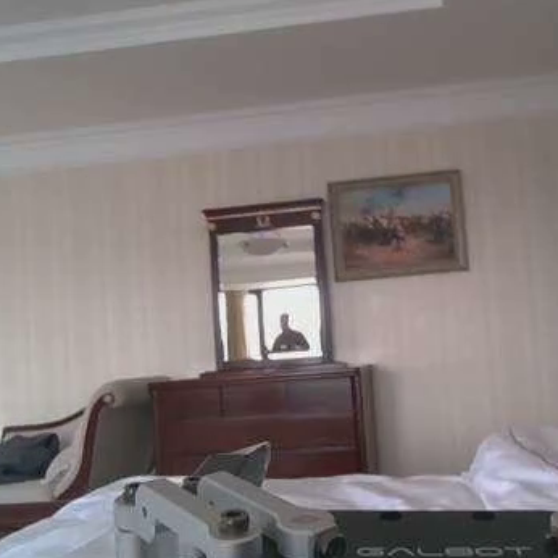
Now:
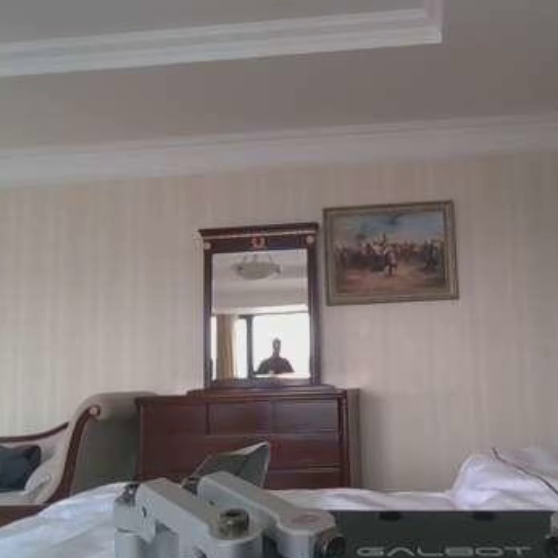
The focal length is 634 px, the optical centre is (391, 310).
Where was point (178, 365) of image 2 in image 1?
[189, 348]
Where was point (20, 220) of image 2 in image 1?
[23, 208]
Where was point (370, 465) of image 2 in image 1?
[386, 441]
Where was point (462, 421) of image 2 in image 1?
[476, 394]
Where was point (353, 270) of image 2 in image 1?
[361, 244]
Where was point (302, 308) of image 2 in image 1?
[312, 282]
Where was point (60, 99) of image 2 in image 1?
[54, 83]
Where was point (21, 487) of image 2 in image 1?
[42, 476]
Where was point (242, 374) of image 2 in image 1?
[255, 353]
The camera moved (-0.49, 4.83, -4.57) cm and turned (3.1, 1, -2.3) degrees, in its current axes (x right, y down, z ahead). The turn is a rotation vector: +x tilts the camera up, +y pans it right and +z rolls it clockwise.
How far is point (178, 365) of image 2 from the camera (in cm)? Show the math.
Match in image 1: (189, 348)
Lens distortion: small
Corrected for the turn = (189, 348) rotated by (-3.1, -1, 2.3) degrees = (174, 374)
Shift in y = 374 - 365 = 9 px, too small to triangulate
Depth by eye ~ 387.1 cm
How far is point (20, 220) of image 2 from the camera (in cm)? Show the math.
Match in image 1: (23, 208)
Lens distortion: small
Corrected for the turn = (23, 208) rotated by (-3.1, -1, 2.3) degrees = (15, 227)
Shift in y = 227 - 220 = 7 px, too small to triangulate
Depth by eye ~ 403.9 cm
